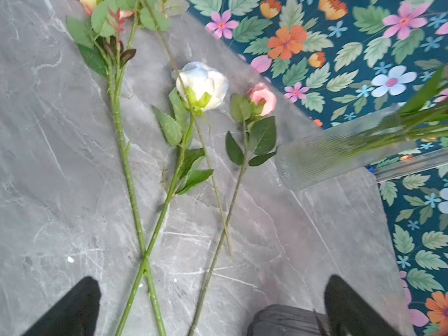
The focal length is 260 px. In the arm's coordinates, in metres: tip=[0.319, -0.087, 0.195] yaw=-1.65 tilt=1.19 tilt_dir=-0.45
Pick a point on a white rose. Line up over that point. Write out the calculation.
White rose: at (201, 78)
Spot straight below the gripper: (66, 307)
Gap right in the image: about 0.080 m
Gap up in the image: about 0.245 m
Image right, in the arm's axes = (cos(yaw), sin(yaw)) = (cos(-1.65), sin(-1.65)) = (-0.079, -0.997)
Image up, in the arm's axes = (-sin(yaw), cos(yaw)) = (0.997, -0.079)
Move = gap right * image right + gap up * image up = 0.080 * (-0.079, -0.997) + 0.245 * (0.997, -0.079) = (0.238, -0.099) m
Target = tip + move = (0.319, -0.087) + (0.238, -0.099) = (0.557, -0.186) m
Length of the move = sqrt(0.238^2 + (-0.099)^2) = 0.258 m
Lined up before the move (within 0.02 m)? 0.258 >= 0.02, so no
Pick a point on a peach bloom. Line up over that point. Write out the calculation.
Peach bloom: at (261, 96)
Spot straight below the gripper: (66, 307)
Gap right in the image: about 0.215 m
Gap up in the image: about 0.298 m
Image right, in the arm's axes = (cos(yaw), sin(yaw)) = (cos(-1.65), sin(-1.65)) = (-0.079, -0.997)
Image up, in the arm's axes = (-sin(yaw), cos(yaw)) = (0.997, -0.079)
Move = gap right * image right + gap up * image up = 0.215 * (-0.079, -0.997) + 0.298 * (0.997, -0.079) = (0.280, -0.238) m
Target = tip + move = (0.319, -0.087) + (0.280, -0.238) = (0.599, -0.325) m
Length of the move = sqrt(0.280^2 + (-0.238)^2) = 0.367 m
Lined up before the move (within 0.02 m)? 0.367 >= 0.02, so no
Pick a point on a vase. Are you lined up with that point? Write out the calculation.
Vase: at (368, 139)
Spot straight below the gripper: (66, 307)
Gap right in the image: about 0.322 m
Gap up in the image: about 0.206 m
Image right, in the arm's axes = (cos(yaw), sin(yaw)) = (cos(-1.65), sin(-1.65)) = (-0.079, -0.997)
Image up, in the arm's axes = (-sin(yaw), cos(yaw)) = (0.997, -0.079)
Move = gap right * image right + gap up * image up = 0.322 * (-0.079, -0.997) + 0.206 * (0.997, -0.079) = (0.180, -0.337) m
Target = tip + move = (0.319, -0.087) + (0.180, -0.337) = (0.499, -0.424) m
Length of the move = sqrt(0.180^2 + (-0.337)^2) = 0.382 m
Lined up (within 0.02 m)? 0.382 >= 0.02, so no
